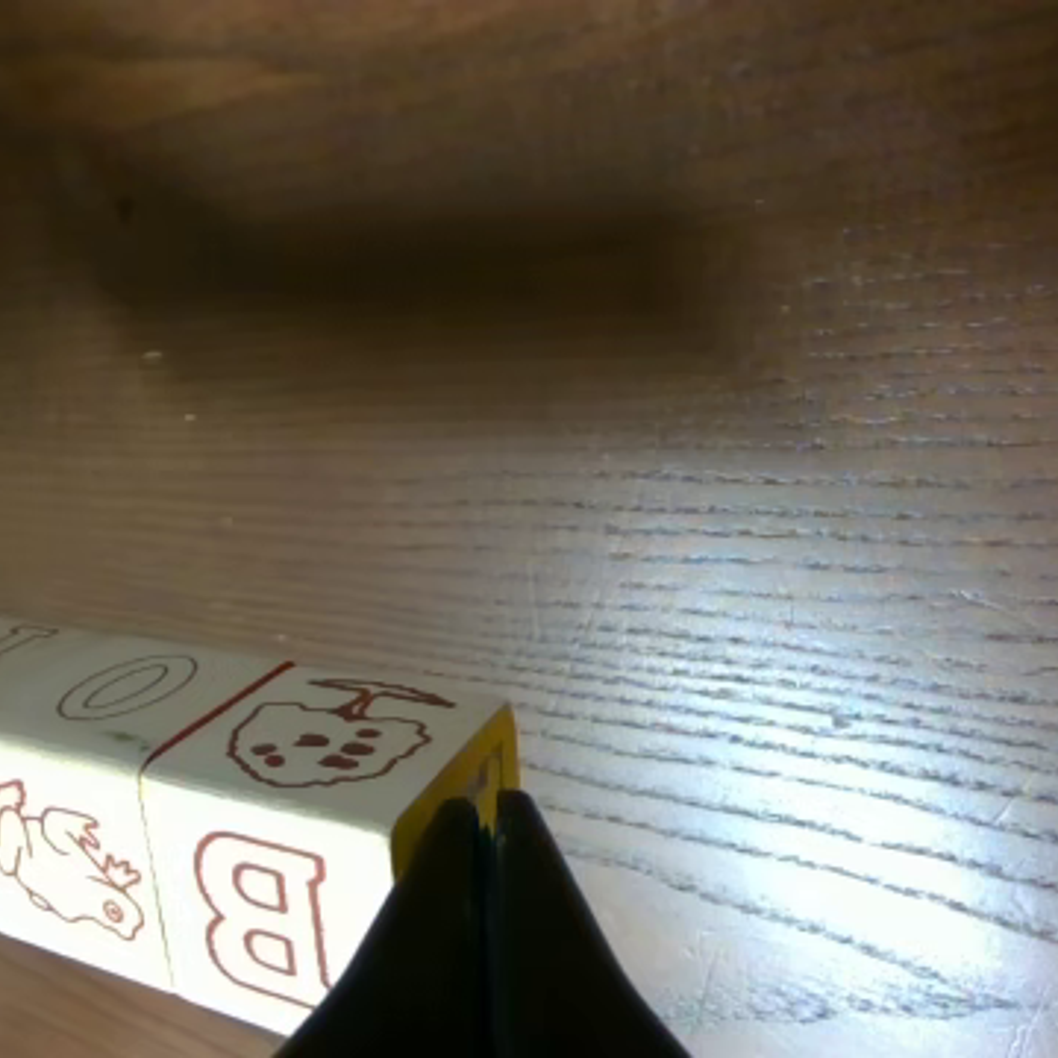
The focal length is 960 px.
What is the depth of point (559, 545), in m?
0.19
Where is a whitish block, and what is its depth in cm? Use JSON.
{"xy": [295, 794], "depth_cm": 9.6}
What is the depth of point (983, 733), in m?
0.16
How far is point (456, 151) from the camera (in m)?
0.18
